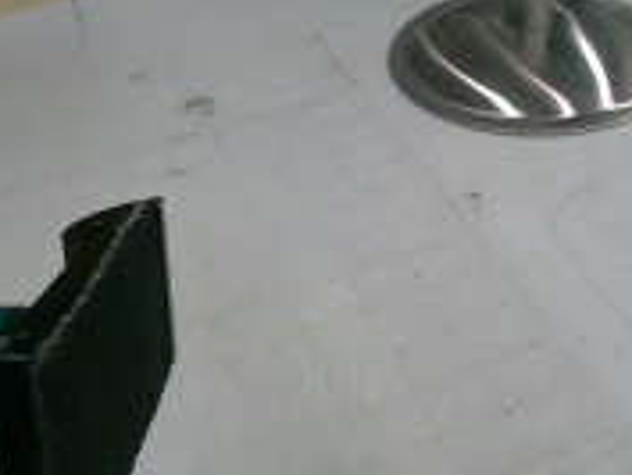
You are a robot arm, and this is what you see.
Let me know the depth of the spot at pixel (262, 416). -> 256 mm.
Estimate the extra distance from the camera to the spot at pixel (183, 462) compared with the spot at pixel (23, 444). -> 178 mm.
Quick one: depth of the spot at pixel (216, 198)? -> 344 mm.
